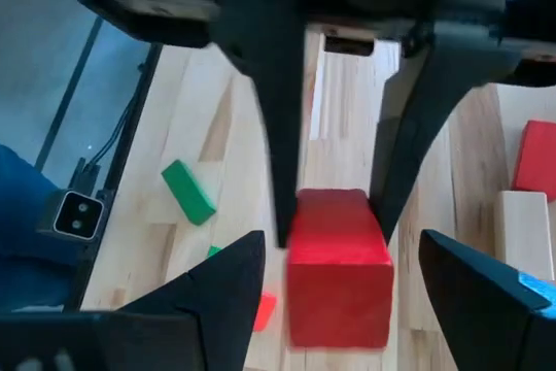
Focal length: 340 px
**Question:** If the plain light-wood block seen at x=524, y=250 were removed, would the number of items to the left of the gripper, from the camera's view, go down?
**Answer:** no

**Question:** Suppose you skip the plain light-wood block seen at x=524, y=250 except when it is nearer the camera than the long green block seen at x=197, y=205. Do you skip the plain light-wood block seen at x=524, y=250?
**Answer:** no

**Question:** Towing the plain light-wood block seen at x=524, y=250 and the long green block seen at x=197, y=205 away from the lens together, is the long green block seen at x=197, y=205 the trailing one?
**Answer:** no

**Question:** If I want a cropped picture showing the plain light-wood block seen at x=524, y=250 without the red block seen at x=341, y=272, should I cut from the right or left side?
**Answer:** left

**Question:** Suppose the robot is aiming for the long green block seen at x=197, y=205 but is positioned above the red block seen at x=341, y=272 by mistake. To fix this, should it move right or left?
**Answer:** left

